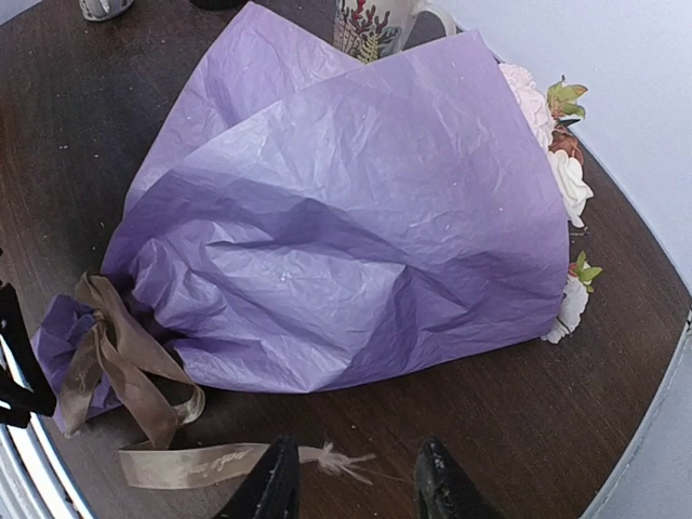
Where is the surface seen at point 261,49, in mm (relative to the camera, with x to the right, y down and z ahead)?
(-52, -119, 183)

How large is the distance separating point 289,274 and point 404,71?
11.5cm

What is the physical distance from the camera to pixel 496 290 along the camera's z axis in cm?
20.5

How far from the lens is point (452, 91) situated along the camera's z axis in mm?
143

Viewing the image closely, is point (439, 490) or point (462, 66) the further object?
point (462, 66)

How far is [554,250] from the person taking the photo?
0.186m

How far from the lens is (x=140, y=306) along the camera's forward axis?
0.710 feet

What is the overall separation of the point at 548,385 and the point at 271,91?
13.11 inches

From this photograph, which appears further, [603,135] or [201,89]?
[603,135]

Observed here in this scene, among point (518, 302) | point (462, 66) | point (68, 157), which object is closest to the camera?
point (462, 66)

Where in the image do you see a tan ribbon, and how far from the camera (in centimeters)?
[124, 362], 18.9 centimeters

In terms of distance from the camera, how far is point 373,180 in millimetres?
146

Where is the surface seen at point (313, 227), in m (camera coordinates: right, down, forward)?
(-0.017, -0.013, 0.166)

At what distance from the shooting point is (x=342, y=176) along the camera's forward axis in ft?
0.477

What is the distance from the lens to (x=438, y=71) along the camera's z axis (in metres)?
0.141

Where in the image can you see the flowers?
(564, 184)

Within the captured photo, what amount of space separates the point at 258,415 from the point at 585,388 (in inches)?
12.27

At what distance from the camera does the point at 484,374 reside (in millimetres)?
293

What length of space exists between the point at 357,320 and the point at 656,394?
0.411 m
